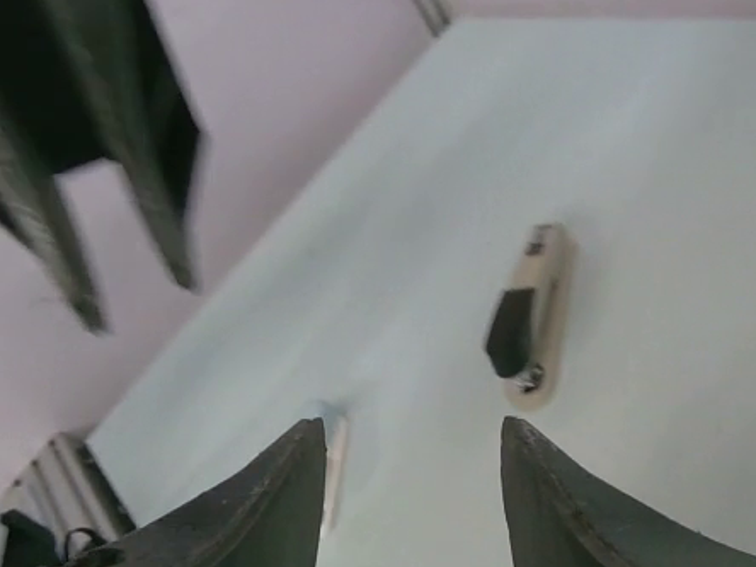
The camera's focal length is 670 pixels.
<question>Check whether the stapler @ (523,341) sits less than 70 cm away from the jaw tips. Return JSON.</question>
<answer>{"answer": true}</answer>
